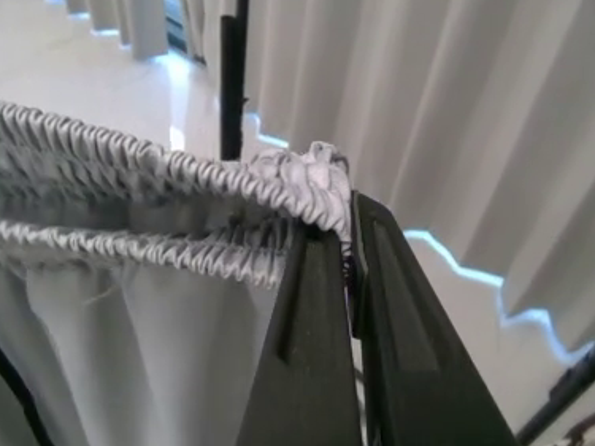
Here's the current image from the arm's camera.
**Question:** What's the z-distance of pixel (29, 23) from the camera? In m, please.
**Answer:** about 2.3 m

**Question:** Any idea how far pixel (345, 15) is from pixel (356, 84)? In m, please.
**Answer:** about 0.2 m

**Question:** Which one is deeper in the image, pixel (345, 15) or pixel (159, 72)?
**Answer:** pixel (159, 72)

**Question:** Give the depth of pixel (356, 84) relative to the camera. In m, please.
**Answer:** about 1.5 m

